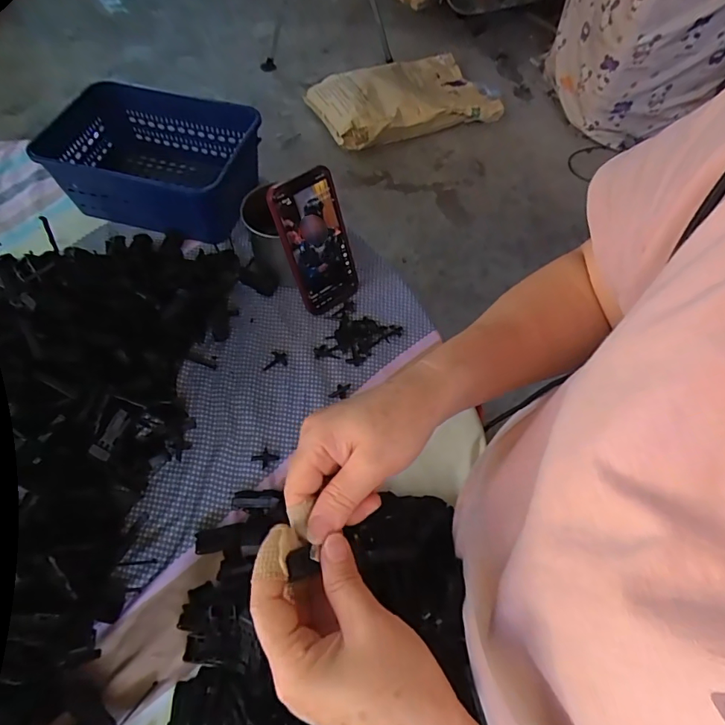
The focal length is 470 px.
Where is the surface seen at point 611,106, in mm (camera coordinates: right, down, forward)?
(1058, -1087, 2023)

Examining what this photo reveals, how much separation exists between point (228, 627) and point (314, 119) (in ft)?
7.192

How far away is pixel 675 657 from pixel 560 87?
258.8cm

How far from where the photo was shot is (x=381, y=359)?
0.555 metres

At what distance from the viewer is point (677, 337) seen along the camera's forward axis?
0.181 metres

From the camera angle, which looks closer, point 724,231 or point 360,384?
point 724,231

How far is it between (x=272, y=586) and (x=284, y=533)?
0.026m

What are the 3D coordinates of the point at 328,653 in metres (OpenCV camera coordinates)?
(-0.015, 0.132, 0.215)

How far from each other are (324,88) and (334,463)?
224.7cm

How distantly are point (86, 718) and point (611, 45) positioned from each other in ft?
8.080

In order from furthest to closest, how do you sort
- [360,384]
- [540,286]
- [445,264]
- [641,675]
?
[445,264], [360,384], [540,286], [641,675]

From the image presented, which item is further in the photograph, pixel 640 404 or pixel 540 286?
pixel 540 286

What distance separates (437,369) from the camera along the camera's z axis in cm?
28.9

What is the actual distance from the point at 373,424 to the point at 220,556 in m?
0.265

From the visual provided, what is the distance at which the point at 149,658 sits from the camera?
15.68 inches

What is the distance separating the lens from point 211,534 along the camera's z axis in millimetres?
436

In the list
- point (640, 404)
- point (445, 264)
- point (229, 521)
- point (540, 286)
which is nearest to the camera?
point (640, 404)

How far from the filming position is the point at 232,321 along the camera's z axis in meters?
0.570

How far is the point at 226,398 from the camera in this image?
528 mm

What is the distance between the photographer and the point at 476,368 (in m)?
0.298

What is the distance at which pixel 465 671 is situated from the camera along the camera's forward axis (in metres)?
0.371

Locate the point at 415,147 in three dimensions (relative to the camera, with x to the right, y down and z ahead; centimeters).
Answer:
(23.0, -93.6, 206.1)
